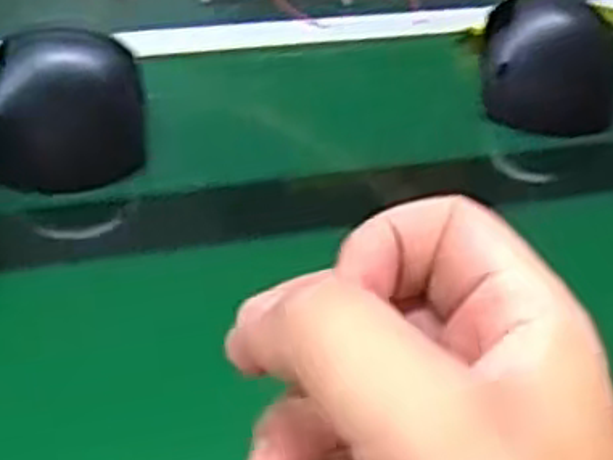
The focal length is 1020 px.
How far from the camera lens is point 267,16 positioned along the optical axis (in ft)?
2.60

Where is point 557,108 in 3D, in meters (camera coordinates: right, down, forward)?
(0.169, -0.082, 0.677)

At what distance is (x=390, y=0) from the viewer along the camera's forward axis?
809 mm

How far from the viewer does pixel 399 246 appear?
0.23 meters

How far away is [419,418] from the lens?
0.18 m

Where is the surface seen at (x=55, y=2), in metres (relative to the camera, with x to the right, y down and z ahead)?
(-0.228, -0.208, 0.959)

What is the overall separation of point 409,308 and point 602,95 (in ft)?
1.61

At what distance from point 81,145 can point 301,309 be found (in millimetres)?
425

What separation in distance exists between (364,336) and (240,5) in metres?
0.66

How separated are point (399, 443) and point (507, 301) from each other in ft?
0.17

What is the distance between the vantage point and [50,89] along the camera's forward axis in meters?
0.60

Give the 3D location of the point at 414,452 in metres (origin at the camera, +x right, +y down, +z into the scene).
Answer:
(0.019, 0.038, 0.175)

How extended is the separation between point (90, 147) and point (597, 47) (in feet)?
1.11

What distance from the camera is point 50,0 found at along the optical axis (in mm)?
961

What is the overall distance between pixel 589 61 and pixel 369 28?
0.18 m

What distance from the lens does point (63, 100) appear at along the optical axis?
598mm

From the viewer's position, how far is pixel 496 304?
0.22 metres

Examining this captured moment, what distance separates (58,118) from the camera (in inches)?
23.44
